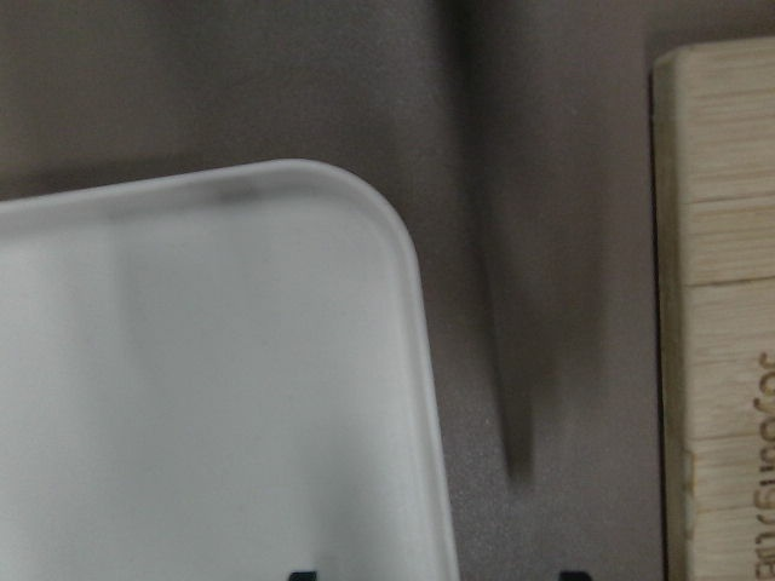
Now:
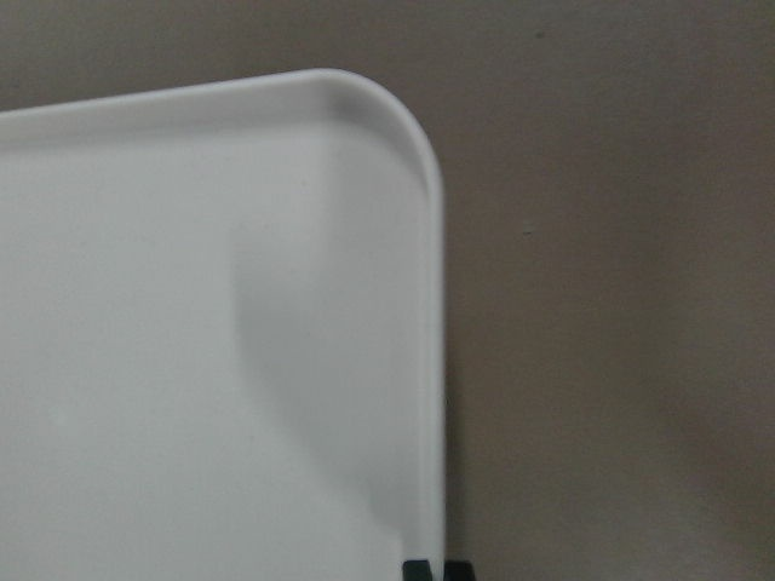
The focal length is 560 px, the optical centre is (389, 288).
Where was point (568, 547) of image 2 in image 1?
out of view
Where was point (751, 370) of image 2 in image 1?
out of view
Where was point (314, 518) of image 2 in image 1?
out of view
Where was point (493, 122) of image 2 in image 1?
out of view
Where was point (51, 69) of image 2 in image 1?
out of view
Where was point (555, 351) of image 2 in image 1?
out of view
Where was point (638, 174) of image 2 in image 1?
out of view
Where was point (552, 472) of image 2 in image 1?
out of view
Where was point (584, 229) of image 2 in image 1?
out of view
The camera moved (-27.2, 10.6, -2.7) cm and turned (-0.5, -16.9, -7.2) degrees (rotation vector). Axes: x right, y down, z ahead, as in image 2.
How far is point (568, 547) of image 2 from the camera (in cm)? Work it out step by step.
Same point in image 1: out of view, so can't triangulate
Depth ≈ 29.9 cm
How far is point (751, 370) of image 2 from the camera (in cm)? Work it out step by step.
Same point in image 1: out of view, so can't triangulate
Depth ≈ 26.0 cm
